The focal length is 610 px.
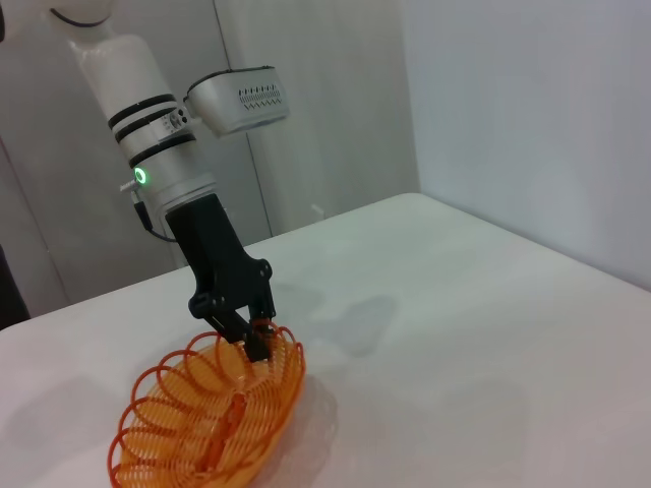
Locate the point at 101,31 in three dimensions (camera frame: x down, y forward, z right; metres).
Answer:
(-0.157, 0.454, -0.169)

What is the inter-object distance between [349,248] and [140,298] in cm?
26.4

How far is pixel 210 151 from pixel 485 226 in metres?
1.40

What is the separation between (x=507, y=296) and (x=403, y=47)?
0.39m

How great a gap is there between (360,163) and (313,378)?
86.9cm

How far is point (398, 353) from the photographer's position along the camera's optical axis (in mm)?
569

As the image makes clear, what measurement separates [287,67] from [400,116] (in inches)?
20.03

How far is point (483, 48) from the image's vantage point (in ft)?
2.27

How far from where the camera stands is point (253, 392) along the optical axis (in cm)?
49.1

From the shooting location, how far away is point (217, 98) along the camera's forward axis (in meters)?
0.46

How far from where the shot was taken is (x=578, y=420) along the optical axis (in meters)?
0.46

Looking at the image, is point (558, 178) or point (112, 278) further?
point (112, 278)

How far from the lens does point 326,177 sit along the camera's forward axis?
157.7 cm

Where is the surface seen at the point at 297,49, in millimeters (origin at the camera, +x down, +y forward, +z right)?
(-463, 1454, -82)

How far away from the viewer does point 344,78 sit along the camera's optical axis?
1.29 metres

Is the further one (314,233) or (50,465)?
(314,233)

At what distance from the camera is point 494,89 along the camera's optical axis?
0.70 m

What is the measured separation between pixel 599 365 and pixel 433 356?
13.6 cm

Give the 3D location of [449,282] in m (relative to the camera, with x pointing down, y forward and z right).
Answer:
(0.040, 0.675, 0.128)

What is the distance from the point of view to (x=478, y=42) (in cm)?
69.5

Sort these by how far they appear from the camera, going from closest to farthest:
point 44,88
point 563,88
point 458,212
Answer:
1. point 563,88
2. point 458,212
3. point 44,88

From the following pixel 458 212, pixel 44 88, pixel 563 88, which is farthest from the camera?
pixel 44 88

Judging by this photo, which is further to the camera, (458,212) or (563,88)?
(458,212)
